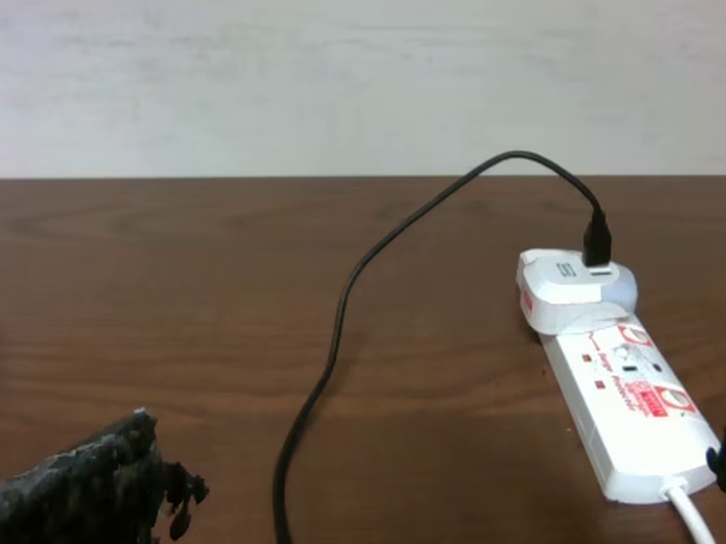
Is it a move to the right to line the TCP up with the white adapter at (647, 436)? Yes or no? Answer: Yes.
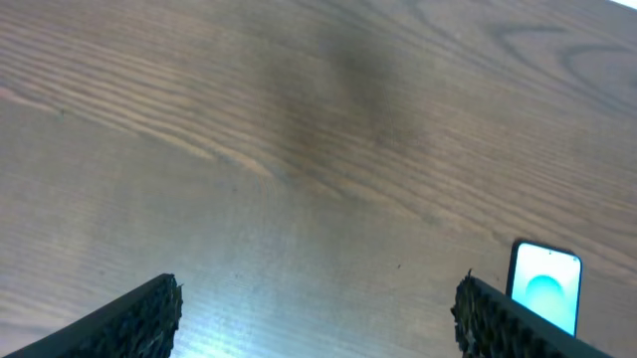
Is it a move to the right to line the TCP up with the phone at (544, 267)? Yes or no? Answer: Yes.
